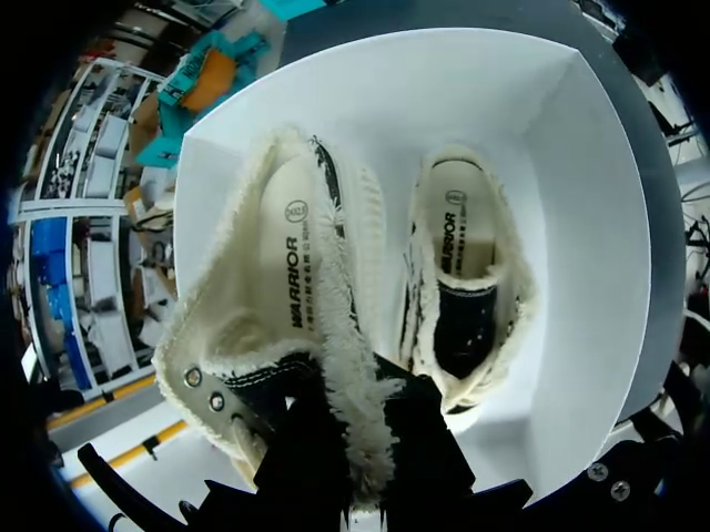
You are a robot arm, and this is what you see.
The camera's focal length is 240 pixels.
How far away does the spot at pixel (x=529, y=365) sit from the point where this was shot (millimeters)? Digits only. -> 187
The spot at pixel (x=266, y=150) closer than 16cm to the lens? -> yes
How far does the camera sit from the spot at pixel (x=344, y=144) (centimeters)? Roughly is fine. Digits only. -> 21
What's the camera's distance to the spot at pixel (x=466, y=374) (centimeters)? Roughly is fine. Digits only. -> 14
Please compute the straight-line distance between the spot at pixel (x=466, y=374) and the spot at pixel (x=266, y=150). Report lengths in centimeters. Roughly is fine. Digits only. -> 18
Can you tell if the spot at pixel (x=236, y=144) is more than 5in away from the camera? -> yes
